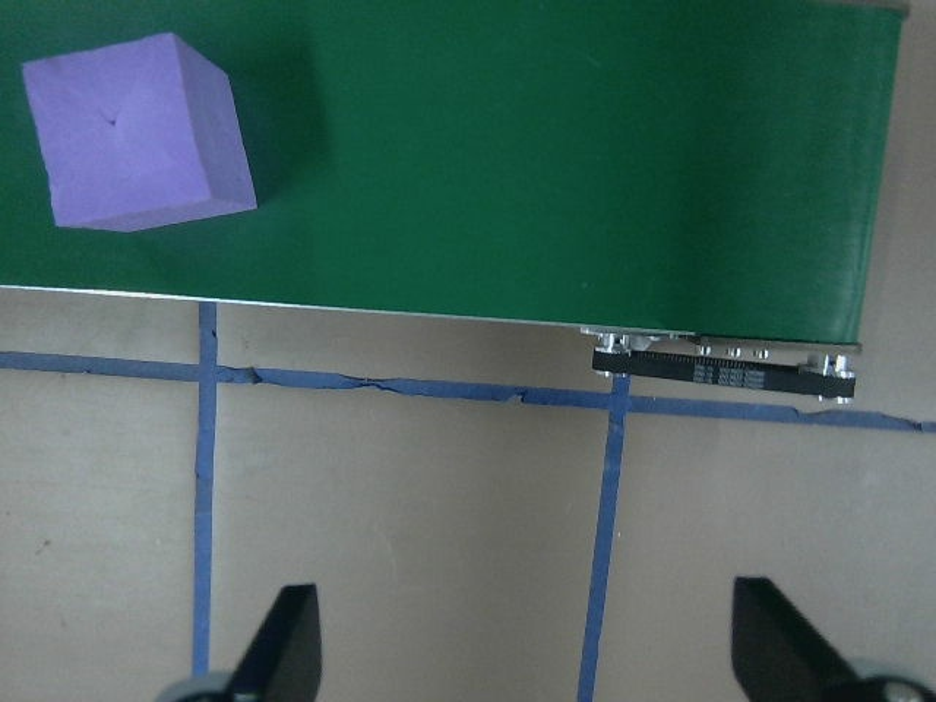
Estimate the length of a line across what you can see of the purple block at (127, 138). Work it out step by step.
Real size ≈ 7.7 cm
Edge pixels: (43, 156), (236, 115)
Apparent size = √((236 − 43)² + (156 − 115)²) = 197 px
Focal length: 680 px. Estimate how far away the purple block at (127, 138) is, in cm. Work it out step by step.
Depth = focal length × real size ÷ apparent size = 680 × 7.7 ÷ 197 = 26.6 cm
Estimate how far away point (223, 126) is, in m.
0.286
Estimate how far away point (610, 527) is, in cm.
40.6
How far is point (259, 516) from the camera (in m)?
0.406
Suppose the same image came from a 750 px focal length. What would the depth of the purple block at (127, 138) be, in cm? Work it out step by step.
Depth = focal length × real size ÷ apparent size = 750 × 7.7 ÷ 197 = 29.3 cm
